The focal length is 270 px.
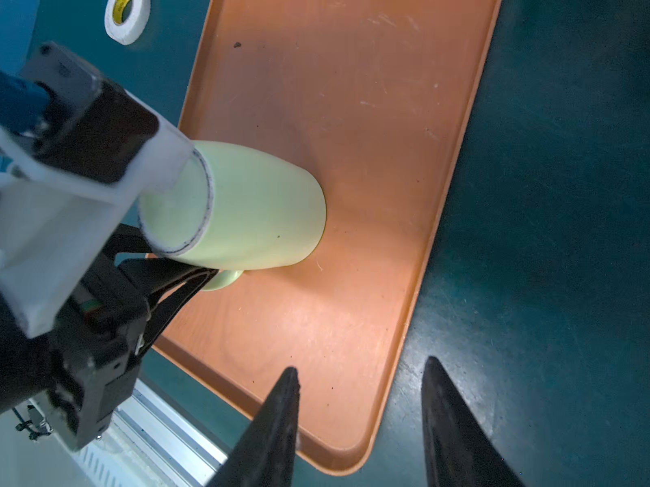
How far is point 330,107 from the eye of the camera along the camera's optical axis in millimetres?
226

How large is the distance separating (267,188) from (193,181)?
4.3 centimetres

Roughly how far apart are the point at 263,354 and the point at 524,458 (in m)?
0.200

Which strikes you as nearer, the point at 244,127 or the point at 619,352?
the point at 619,352

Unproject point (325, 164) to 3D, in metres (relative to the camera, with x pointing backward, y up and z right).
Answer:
(-0.228, 0.063, 0.002)

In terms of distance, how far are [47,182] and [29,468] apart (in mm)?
516

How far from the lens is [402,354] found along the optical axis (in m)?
0.200

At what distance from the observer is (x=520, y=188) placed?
16.8cm

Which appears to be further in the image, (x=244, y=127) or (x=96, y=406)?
(x=244, y=127)

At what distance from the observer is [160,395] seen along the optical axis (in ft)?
1.008

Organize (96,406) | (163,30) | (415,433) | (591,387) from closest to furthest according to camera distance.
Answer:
(96,406) → (591,387) → (415,433) → (163,30)

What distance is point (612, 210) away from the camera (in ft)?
0.486

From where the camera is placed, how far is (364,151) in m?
0.213

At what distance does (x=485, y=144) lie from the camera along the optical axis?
177 mm

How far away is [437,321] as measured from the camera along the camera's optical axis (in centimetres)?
19.0

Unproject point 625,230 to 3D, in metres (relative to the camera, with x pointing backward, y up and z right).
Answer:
(-0.146, 0.007, 0.176)

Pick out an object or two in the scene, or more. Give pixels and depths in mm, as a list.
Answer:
- mug [258, 211]: 168 mm

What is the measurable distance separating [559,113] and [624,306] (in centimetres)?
11.4
